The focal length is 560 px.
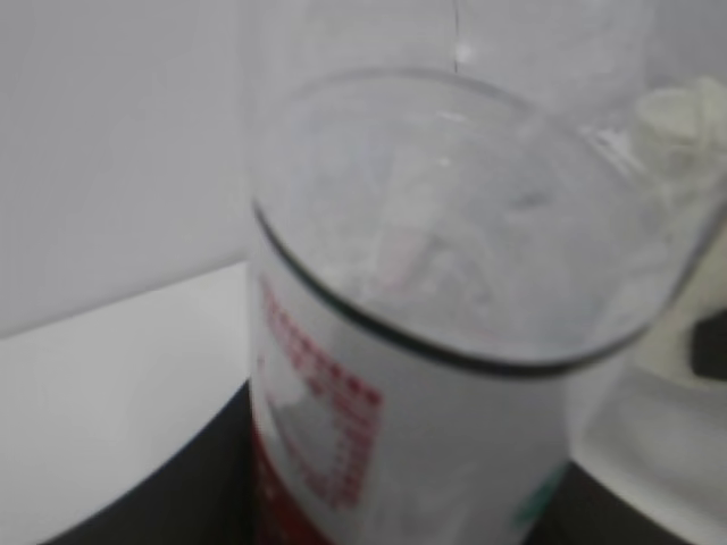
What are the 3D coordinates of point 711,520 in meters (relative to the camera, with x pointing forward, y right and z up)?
(0.251, 0.155, -0.118)

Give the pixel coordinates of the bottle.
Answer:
(454, 341)

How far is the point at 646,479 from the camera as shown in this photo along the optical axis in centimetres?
27.3

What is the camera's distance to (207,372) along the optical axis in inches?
12.88

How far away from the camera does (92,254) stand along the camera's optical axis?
387 mm

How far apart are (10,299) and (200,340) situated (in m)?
0.12

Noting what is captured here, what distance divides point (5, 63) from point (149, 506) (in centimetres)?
32.1

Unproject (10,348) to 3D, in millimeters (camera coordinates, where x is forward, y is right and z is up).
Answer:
(338, -214, -55)

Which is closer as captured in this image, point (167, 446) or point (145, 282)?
point (167, 446)

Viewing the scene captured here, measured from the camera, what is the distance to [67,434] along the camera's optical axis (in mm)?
282

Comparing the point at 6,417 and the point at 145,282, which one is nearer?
the point at 6,417

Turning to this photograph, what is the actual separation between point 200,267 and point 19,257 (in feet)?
0.38

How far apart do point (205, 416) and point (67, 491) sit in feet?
0.23

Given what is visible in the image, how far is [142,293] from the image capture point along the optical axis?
401 mm

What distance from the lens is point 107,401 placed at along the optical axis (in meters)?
0.30

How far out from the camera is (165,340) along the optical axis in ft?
1.16

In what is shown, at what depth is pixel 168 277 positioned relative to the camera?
417 mm
